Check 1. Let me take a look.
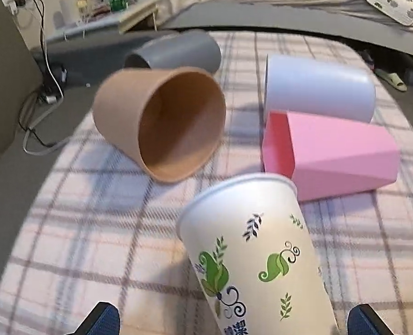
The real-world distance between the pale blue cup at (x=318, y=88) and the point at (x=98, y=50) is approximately 79.1 cm.
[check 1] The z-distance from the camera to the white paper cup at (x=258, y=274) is 10.6 cm.
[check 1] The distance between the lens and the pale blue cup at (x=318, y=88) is 22.2 cm.
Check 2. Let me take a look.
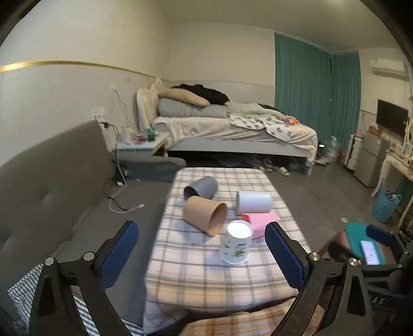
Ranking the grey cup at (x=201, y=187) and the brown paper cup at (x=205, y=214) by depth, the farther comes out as the grey cup.
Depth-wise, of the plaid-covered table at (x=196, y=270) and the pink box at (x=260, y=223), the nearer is the plaid-covered table.
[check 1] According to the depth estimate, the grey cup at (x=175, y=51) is 29.4 cm from the camera.
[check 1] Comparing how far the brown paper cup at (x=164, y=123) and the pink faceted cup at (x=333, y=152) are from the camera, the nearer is the pink faceted cup.
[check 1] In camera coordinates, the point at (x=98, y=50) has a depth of 80.0 cm.
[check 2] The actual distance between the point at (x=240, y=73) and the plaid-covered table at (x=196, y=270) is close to 322.1 cm.
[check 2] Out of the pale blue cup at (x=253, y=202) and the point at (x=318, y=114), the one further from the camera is the point at (x=318, y=114).
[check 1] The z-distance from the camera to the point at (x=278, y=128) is 18.8 cm.
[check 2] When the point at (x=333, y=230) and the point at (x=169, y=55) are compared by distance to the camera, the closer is the point at (x=333, y=230).
